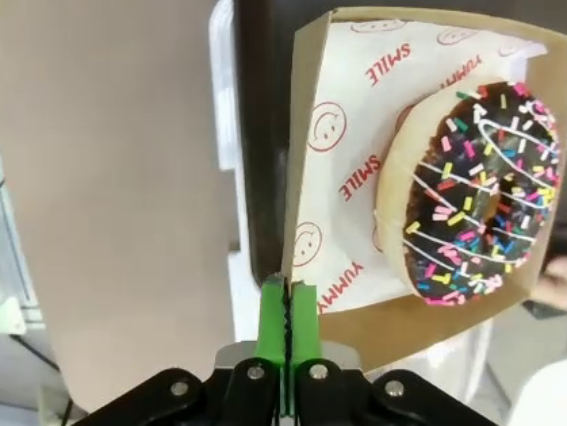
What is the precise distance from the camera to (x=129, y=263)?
0.555 metres

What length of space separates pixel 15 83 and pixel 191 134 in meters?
0.201

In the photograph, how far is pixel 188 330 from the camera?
60.3cm

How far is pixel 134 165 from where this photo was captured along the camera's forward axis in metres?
0.506

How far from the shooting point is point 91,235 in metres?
0.537

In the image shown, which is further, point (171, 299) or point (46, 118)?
point (171, 299)

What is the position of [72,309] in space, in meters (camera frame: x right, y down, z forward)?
(-0.266, 0.125, 0.578)

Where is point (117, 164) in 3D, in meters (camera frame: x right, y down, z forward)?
(-0.178, -0.051, 0.504)

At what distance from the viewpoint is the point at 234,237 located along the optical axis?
21.73 inches

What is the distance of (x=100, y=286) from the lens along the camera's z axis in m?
0.566

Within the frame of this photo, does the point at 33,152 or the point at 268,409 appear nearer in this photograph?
the point at 268,409

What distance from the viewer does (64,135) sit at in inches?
19.09

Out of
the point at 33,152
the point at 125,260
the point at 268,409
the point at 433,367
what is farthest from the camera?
the point at 125,260

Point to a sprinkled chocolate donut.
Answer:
(479, 190)

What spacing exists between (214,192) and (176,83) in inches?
4.93

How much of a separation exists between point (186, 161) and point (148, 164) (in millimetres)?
41

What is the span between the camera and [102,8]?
0.434 meters

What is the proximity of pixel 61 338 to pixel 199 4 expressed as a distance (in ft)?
1.500
